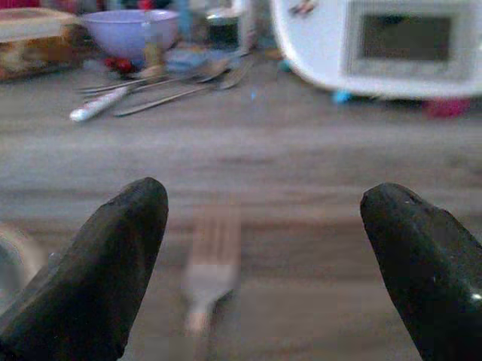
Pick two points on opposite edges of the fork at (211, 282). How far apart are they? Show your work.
Actual size ≈ 2.4 cm
Edge pixels: (185, 277), (233, 287)
Size in pixels = √((233 - 185)² + (287 - 277)²) = 49 px
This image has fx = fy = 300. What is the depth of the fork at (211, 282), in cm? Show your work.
Distance from the camera = focal length · actual size / size in pixels = 300 · 2.4 / 49 = 14.7 cm
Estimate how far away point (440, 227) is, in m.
0.070
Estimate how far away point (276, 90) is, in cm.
36.2
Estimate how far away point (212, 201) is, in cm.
19.2
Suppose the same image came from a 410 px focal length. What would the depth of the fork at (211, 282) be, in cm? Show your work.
Distance from the camera = focal length · actual size / size in pixels = 410 · 2.4 / 49 = 20.1 cm
